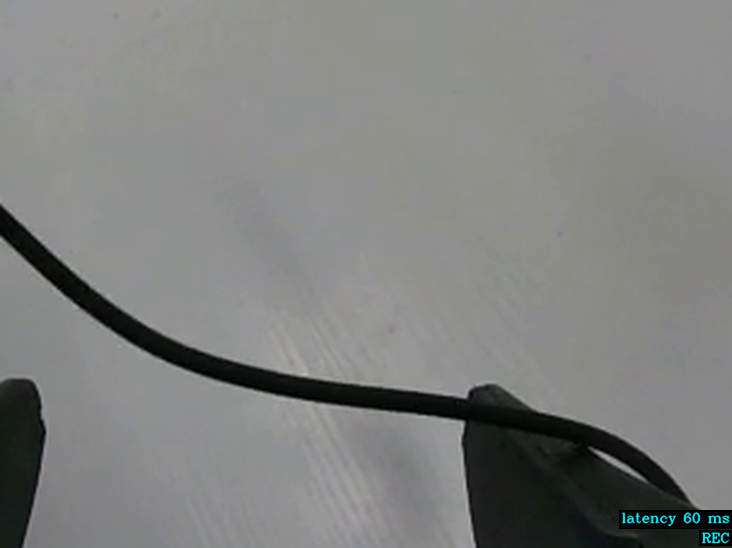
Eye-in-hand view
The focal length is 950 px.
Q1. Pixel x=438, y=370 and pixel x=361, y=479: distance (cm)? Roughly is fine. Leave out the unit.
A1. 5

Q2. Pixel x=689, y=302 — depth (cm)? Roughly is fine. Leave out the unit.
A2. 33

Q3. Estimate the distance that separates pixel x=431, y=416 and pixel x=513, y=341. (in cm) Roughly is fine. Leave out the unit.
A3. 4

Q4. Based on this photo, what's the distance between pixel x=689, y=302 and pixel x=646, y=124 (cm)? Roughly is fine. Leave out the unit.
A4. 8

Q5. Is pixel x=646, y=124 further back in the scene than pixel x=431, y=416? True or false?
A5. true

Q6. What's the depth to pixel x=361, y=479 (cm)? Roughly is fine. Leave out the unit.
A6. 31

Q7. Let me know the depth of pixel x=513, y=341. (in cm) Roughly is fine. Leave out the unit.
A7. 33

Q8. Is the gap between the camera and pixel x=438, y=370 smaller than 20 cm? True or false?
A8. false

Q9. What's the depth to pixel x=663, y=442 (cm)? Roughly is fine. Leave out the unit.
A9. 31

